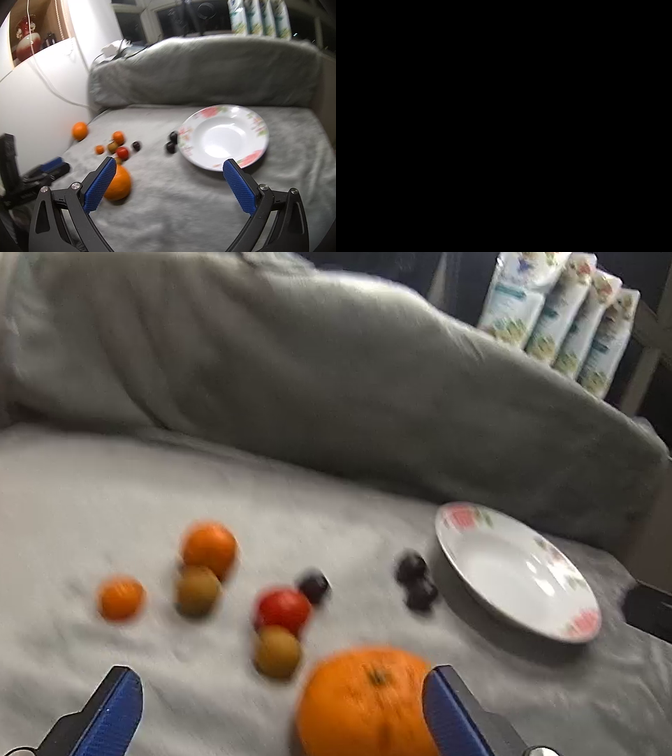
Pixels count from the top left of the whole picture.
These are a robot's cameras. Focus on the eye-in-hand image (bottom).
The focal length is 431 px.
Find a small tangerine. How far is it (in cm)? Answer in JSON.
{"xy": [121, 598], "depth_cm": 22.2}
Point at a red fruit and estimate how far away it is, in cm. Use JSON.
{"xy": [283, 608], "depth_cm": 23.8}
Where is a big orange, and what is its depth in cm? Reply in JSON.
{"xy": [365, 717], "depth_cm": 16.0}
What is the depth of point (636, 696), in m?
0.269
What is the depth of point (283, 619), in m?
0.237
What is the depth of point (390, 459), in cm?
41.8
